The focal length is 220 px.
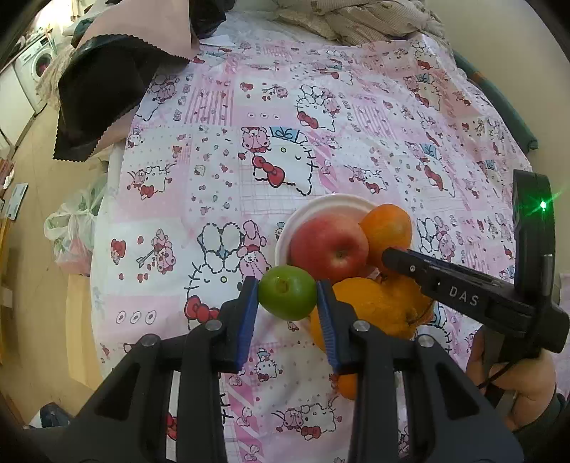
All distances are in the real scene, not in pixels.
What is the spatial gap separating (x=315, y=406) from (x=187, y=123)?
1.438ft

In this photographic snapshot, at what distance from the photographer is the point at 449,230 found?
1.066 feet

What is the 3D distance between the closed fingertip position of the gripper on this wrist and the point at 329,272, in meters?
0.087

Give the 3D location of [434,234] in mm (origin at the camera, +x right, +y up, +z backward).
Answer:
(260, -11, -324)

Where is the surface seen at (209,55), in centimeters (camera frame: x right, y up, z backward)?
(-19.1, 42.7, -39.4)

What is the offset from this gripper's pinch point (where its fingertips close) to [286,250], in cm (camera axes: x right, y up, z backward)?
(0.0, 0.9, -11.3)

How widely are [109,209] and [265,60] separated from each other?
0.493 metres

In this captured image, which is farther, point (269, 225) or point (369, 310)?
point (269, 225)

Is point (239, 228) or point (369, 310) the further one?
point (239, 228)

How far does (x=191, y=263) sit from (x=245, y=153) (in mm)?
174

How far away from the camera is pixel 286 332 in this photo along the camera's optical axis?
22.3 cm

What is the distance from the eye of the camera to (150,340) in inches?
2.61

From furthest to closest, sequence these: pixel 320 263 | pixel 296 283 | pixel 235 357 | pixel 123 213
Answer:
pixel 123 213
pixel 320 263
pixel 296 283
pixel 235 357

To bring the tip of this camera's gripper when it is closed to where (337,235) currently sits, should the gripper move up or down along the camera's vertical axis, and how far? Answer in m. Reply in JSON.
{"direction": "up", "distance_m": 0.028}

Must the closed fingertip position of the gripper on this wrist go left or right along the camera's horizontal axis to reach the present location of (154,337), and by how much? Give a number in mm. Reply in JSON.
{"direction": "left", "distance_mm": 53}

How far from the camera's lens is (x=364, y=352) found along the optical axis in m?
0.066

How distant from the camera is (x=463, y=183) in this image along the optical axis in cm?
39.0

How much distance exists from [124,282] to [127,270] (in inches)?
0.62

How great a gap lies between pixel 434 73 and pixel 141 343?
86.6 centimetres

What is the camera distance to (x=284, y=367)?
20.5 cm

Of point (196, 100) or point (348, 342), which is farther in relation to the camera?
point (196, 100)

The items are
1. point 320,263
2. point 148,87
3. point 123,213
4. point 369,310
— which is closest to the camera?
point 369,310

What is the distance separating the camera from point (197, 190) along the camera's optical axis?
0.267 m

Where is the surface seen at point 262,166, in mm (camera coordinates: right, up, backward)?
(-35, 89, -305)

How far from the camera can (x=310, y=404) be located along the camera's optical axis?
18.9cm

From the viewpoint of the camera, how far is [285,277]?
119 mm

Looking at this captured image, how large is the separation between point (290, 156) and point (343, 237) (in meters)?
0.175
